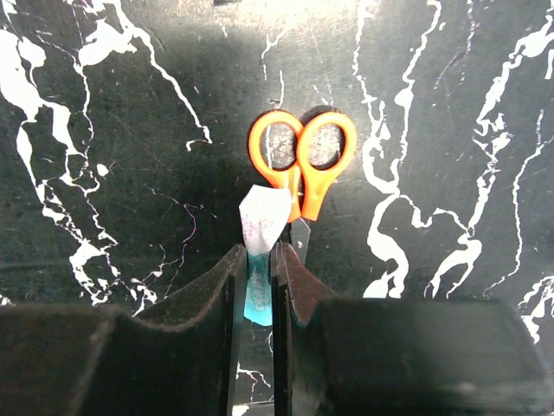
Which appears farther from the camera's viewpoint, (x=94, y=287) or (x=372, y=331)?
(x=94, y=287)

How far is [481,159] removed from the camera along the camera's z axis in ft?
0.504

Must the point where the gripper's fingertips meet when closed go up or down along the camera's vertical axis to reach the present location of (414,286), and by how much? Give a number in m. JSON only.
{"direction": "down", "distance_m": 0.023}

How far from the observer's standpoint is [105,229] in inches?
5.55

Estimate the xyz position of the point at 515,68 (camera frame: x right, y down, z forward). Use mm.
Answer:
(97, -58, 138)

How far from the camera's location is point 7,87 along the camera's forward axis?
0.375 feet

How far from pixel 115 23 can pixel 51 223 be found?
0.081m

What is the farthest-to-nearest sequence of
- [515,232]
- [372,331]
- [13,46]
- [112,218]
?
[515,232]
[112,218]
[13,46]
[372,331]

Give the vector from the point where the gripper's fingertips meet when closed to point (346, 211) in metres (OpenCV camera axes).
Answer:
(0.039, -0.017, 0.005)

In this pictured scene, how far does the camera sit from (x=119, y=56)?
0.115 m

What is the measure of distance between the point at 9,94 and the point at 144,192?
55 mm

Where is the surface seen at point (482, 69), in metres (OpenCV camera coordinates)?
(0.083, -0.057, 0.136)

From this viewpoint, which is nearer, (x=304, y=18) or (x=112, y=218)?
(x=304, y=18)

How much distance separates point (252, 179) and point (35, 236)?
0.092m

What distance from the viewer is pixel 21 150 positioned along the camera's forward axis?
0.404 ft

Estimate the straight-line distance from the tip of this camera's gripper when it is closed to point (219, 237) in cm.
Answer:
1.8

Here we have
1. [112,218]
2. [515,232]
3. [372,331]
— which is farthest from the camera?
[515,232]

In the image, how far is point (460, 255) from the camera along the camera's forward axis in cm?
17.6

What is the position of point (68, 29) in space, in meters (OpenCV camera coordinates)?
(-0.068, -0.059, 0.110)

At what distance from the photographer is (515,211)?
0.555 ft

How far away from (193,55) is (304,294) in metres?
0.090

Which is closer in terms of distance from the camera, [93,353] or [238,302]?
[93,353]

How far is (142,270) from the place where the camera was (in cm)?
15.2

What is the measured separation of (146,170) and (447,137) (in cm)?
12.7

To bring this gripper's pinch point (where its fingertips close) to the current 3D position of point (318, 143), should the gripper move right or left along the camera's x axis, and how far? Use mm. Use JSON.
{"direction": "right", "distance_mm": 25}

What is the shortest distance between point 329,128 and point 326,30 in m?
0.035

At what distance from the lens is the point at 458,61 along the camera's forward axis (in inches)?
5.24
